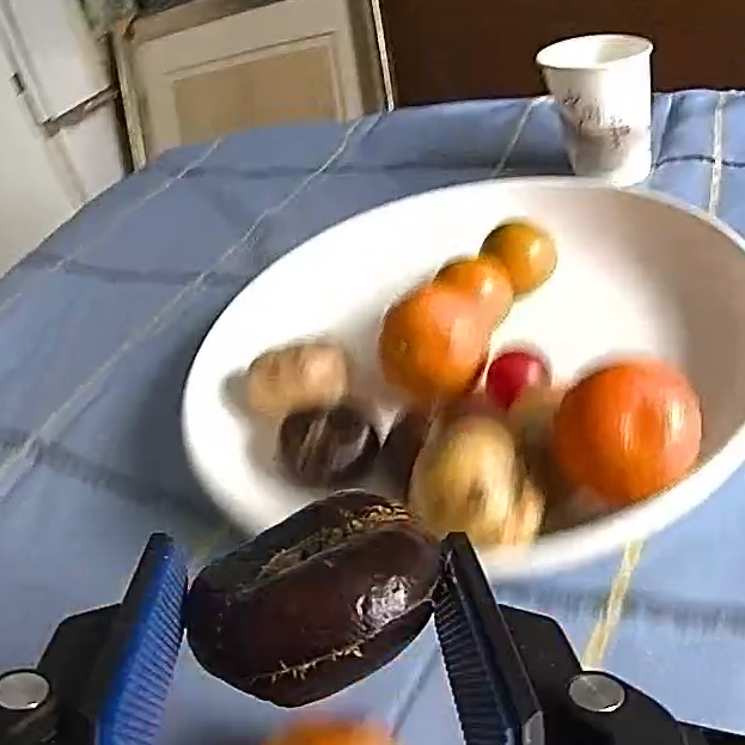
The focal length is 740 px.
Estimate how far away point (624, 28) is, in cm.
107.2
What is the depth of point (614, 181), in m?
0.43
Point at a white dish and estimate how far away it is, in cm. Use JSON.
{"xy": [649, 278], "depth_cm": 32.7}
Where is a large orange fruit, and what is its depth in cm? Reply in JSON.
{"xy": [629, 417], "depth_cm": 19.8}
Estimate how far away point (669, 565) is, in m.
0.22
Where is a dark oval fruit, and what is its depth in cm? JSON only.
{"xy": [323, 596], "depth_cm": 10.9}
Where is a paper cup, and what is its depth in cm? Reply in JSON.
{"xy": [596, 78], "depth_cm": 38.6}
